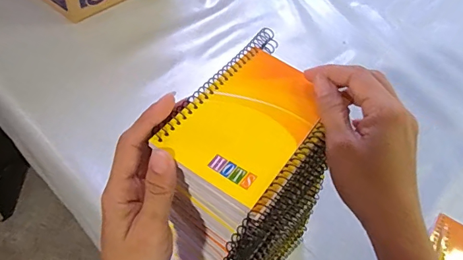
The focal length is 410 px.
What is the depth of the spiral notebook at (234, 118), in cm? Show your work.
Edge pixels: (153, 145), (269, 28)
True size ≈ 12.0 cm
Size in pixels = √((269 − 153)² + (145 − 28)²) = 165 px
Distance from the camera = focal length × true size / size in pixels = 410 × 12.0 / 165 = 29.8 cm
